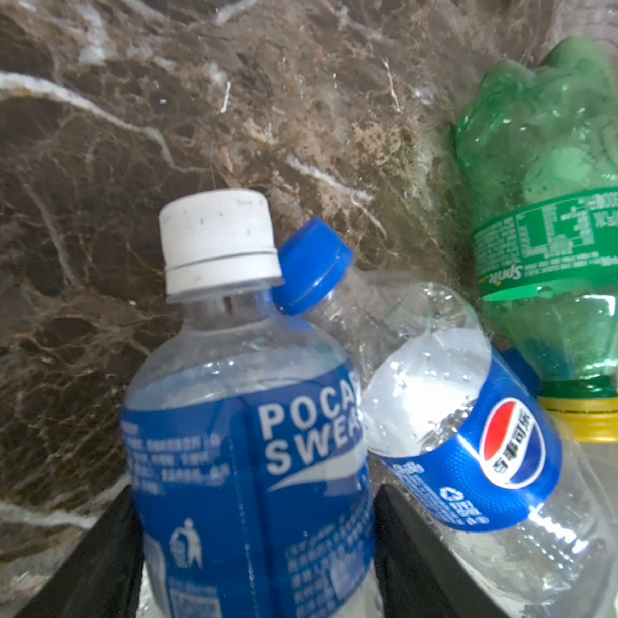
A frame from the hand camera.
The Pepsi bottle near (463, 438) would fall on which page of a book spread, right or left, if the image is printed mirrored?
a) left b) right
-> a
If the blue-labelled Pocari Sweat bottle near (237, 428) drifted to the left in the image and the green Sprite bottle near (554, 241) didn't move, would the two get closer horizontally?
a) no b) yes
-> a
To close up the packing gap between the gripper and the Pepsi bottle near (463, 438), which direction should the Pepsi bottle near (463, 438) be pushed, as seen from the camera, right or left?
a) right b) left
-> b
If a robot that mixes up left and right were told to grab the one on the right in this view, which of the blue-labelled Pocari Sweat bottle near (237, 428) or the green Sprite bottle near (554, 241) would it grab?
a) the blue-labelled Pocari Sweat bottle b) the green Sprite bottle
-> a
